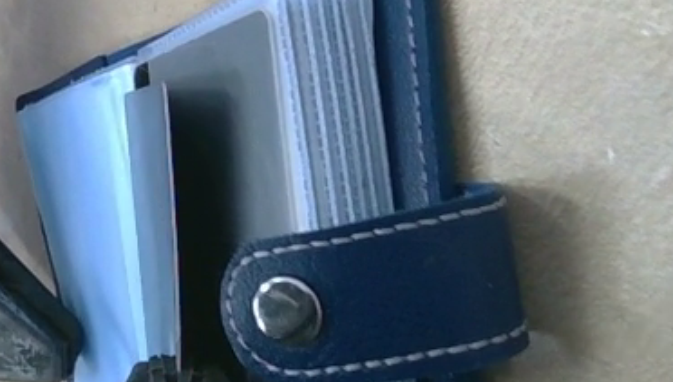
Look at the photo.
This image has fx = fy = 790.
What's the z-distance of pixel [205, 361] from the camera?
around 14.4 centimetres
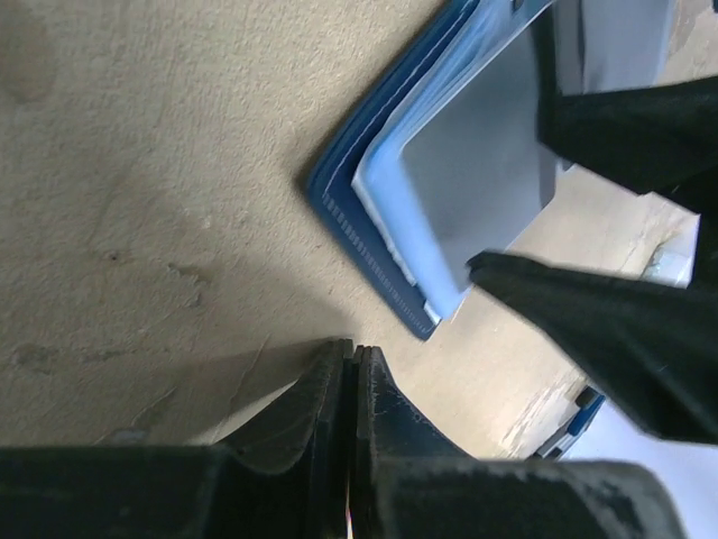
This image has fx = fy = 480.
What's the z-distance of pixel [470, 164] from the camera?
around 13.7 centimetres
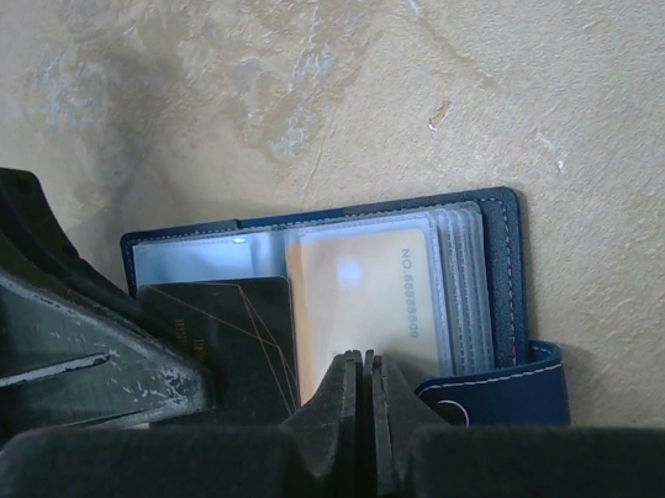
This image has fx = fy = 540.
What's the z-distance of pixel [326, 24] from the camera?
around 17.8 centimetres
